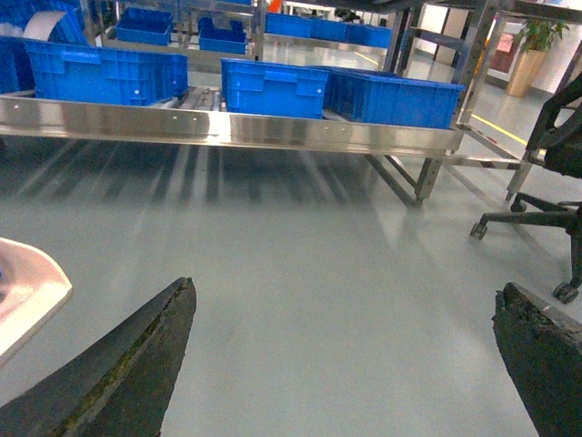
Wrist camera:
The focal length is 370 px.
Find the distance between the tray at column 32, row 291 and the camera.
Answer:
232 millimetres
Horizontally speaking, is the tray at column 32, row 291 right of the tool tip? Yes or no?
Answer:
no
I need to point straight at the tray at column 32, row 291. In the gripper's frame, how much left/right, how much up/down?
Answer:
181 millimetres left; 82 millimetres down
